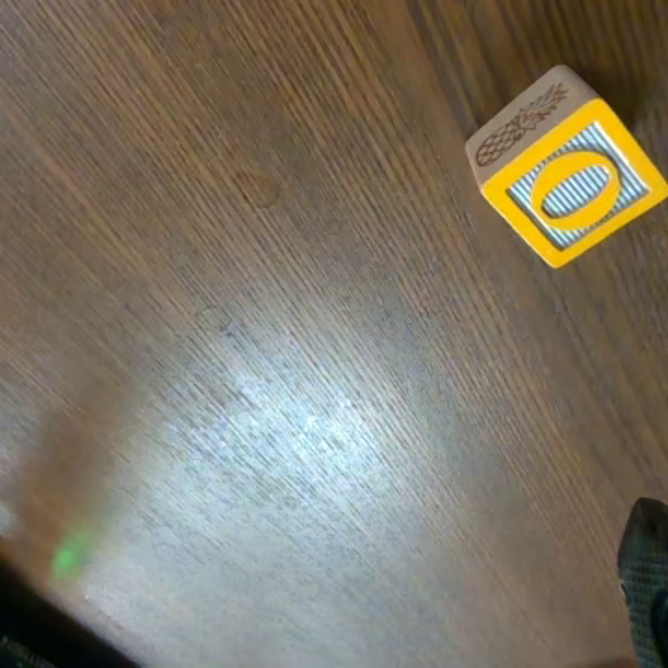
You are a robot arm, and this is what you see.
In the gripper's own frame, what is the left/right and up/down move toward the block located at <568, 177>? It needs 2.5 inches right and 1.8 inches up.
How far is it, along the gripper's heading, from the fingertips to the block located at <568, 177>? Still 2.5 inches.
